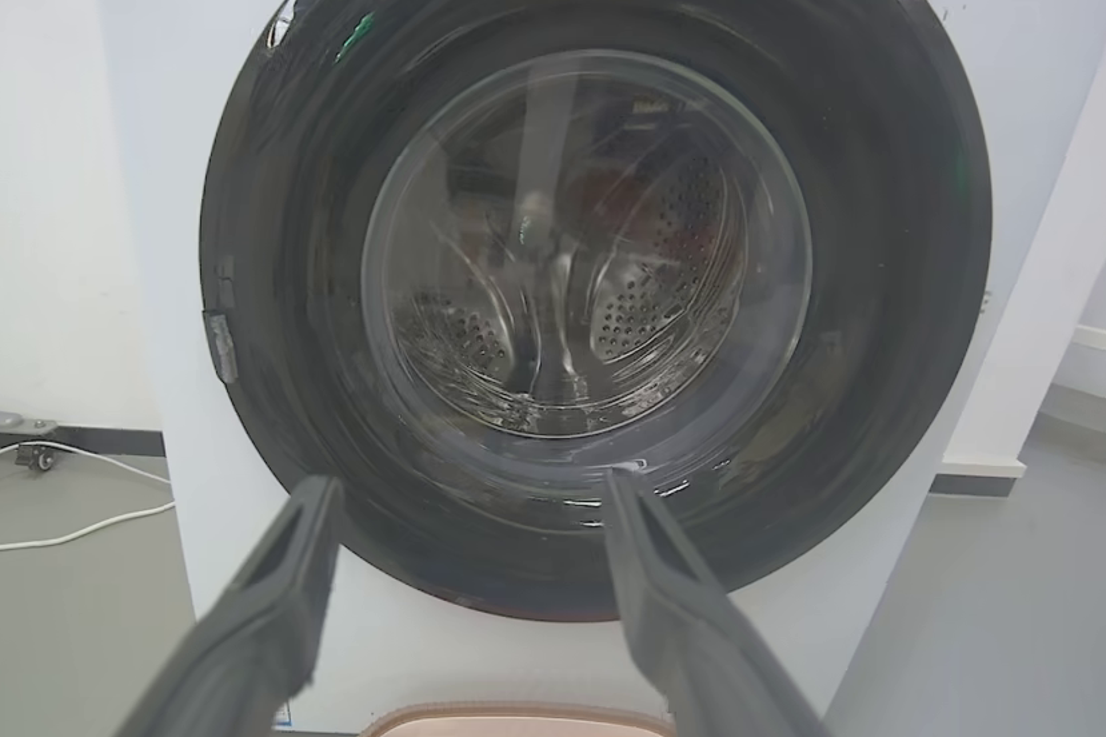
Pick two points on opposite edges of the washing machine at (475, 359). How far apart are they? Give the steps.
True size ≈ 54.9 cm
Opposite edges: (152, 359), (963, 359)
Size in pixels = 963 − 152 = 811 px
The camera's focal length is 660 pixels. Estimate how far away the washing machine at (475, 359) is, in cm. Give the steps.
Distance = focal length × true size / size in pixels = 660 × 54.9 / 811 = 44.7 cm
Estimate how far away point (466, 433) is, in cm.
53.1
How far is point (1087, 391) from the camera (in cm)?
154.5
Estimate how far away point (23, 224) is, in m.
0.976
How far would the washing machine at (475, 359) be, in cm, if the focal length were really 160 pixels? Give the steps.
Distance = focal length × true size / size in pixels = 160 × 54.9 / 811 = 10.8 cm
